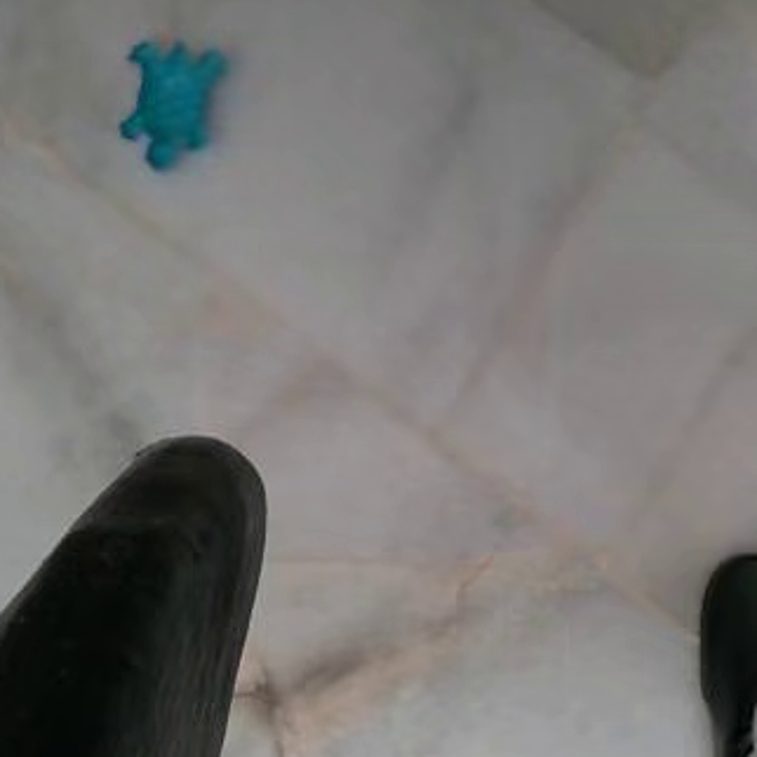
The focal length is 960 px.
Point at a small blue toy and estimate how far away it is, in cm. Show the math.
Position in the image: (177, 88)
Opposite edges: (155, 167), (181, 45)
Size in the image = √((181 - 155)² + (167 - 45)²) = 125 px
Physical size ≈ 9.1 cm
Depth = focal length · physical size / size in the image = 960 · 9.1 / 125 = 69.9 cm
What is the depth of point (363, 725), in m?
0.666
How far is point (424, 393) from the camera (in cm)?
67.1
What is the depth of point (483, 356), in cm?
66.8
